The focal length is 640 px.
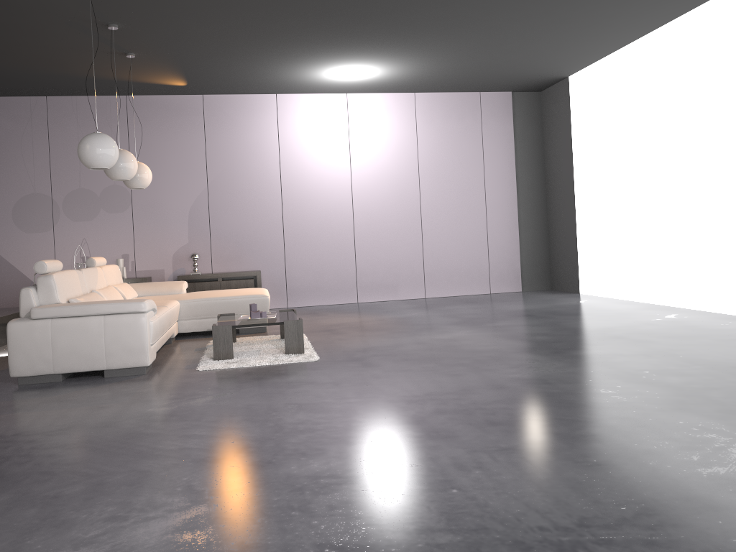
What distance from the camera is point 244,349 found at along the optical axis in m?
5.38

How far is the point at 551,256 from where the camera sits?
958 centimetres

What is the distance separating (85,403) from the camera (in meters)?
3.77

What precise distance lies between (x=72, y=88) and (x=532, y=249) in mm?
6739

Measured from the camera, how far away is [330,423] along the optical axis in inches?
121

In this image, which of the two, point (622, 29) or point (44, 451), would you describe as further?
point (622, 29)

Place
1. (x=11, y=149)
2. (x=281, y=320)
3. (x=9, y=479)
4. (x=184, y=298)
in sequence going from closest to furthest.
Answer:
(x=9, y=479), (x=281, y=320), (x=184, y=298), (x=11, y=149)

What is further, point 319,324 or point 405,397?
point 319,324

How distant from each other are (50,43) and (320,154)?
374cm

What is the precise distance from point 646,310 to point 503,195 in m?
3.28

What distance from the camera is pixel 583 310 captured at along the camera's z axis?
696 cm

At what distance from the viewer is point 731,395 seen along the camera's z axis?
320cm

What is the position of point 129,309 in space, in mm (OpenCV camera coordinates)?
(-1690, 460, 4516)

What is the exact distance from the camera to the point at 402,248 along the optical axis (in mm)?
9220

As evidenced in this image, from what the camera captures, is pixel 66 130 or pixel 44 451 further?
pixel 66 130

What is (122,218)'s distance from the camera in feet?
28.0

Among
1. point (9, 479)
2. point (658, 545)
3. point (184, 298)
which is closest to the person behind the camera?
point (658, 545)

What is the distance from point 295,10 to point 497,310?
12.9 ft

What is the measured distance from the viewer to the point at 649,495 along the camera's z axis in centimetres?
206

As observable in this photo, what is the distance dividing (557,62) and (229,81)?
4150 millimetres

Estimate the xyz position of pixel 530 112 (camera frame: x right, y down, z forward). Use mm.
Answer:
(2457, -1993, 9609)

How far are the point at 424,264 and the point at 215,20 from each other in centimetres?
468

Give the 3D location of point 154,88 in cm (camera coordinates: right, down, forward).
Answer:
(-277, -203, 828)
